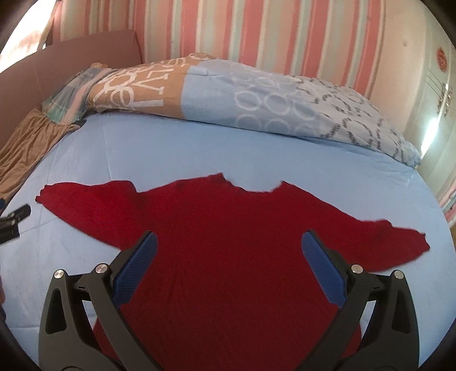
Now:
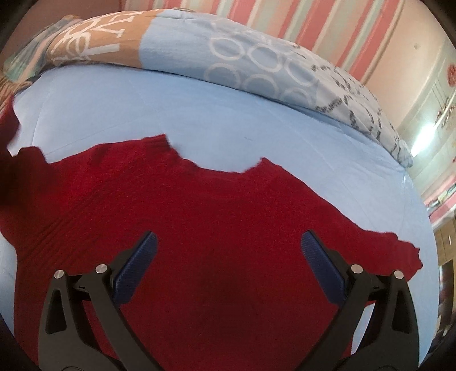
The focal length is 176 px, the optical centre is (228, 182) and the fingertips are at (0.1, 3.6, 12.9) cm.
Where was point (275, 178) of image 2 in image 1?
[292, 195]
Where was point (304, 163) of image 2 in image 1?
[312, 181]
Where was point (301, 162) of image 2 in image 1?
[310, 180]
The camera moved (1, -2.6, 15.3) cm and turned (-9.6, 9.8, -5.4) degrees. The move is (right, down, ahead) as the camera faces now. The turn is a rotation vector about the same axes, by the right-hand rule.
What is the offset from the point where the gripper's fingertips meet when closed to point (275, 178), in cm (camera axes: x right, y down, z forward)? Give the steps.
Match in image 1: (292, 195)
Lens distortion: too large to triangulate
Depth: about 22.5 cm
Right of the camera: about 6.2 cm
Down from the camera: about -0.6 cm
Offset = (right, down, depth) - fingertips = (6.2, -0.6, 22.5) - (0.1, 3.6, 12.9) = (6.1, -4.2, 9.6) cm
Between the fingers? no
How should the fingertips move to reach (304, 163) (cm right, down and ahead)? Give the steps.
Match in image 1: (312, 181)
Lens distortion: too large to triangulate
Depth: about 29.2 cm
Right of the camera: about 13.5 cm
Down from the camera: about -3.3 cm
Offset = (right, down, depth) - fingertips = (13.5, -3.3, 29.2) - (0.1, 3.6, 12.9) = (13.4, -6.9, 16.3) cm
Between the fingers? no
